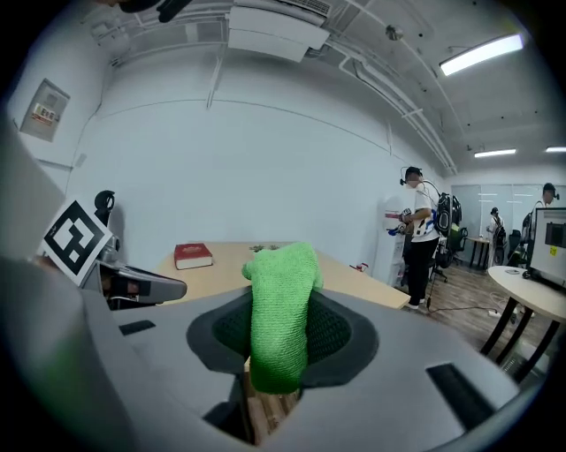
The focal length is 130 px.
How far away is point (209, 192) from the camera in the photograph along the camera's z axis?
109.2 centimetres

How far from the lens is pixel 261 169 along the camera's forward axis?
1.211 meters

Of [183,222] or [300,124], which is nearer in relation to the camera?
[183,222]

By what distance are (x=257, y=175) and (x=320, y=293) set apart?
1.247 metres

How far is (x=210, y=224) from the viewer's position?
1.106 metres

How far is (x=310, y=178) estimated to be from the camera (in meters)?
1.363

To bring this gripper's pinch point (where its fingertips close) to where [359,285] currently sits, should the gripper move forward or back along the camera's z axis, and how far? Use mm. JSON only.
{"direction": "forward", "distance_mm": 371}

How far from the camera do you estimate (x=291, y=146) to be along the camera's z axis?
1.287 m

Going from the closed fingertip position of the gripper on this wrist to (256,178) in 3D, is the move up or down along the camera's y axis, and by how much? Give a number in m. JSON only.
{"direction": "up", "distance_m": 0.444}

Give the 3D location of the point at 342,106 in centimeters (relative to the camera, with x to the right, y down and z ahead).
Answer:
(83.8, -163.4, 147.1)

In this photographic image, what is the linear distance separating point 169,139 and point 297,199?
143.0cm

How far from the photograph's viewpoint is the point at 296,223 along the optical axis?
4.376 feet

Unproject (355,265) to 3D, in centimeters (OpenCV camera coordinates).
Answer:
(94.9, 59.8, 161.4)

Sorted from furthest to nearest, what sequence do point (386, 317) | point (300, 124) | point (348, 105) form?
1. point (348, 105)
2. point (300, 124)
3. point (386, 317)

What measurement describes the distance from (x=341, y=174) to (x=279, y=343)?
5.562 ft

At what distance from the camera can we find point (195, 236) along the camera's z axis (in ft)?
3.516

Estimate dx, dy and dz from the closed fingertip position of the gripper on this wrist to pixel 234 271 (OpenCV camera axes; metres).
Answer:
(-0.218, 0.181, 0.466)

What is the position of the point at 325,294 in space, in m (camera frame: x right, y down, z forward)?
(0.029, 0.051, 0.083)

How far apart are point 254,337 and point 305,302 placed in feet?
0.143

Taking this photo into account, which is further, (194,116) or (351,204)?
(351,204)

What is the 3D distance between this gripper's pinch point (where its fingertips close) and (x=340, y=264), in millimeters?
726

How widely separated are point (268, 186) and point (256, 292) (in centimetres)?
122.0

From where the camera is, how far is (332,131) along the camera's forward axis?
1.428m

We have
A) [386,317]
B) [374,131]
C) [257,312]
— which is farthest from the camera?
[374,131]

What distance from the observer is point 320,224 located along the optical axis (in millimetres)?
1418

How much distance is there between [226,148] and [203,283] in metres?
1.163
